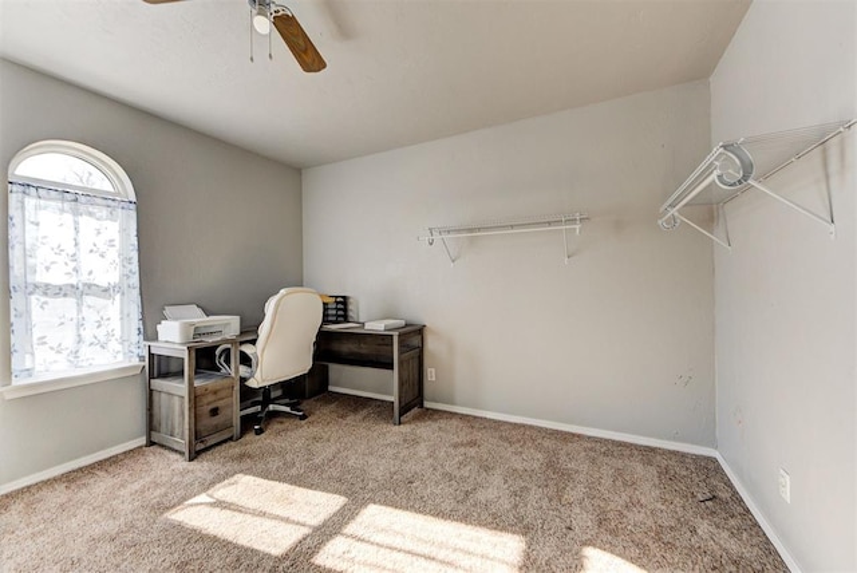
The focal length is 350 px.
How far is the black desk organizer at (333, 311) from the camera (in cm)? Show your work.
Endpoints: (335, 294), (335, 323)
Physical size ≈ 30.3 cm
Size in pixels = 323 - 294 = 29 px
Distance = focal length × physical size / size in pixels = 350 × 30.3 / 29 = 365.7 cm
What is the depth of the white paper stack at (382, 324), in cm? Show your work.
Endpoints: (363, 327), (406, 323)
Physical size ≈ 37.2 cm
Size in pixels = √((406 - 363)² + (327 - 323)²) = 43 px
Distance = focal length × physical size / size in pixels = 350 × 37.2 / 43 = 302.8 cm
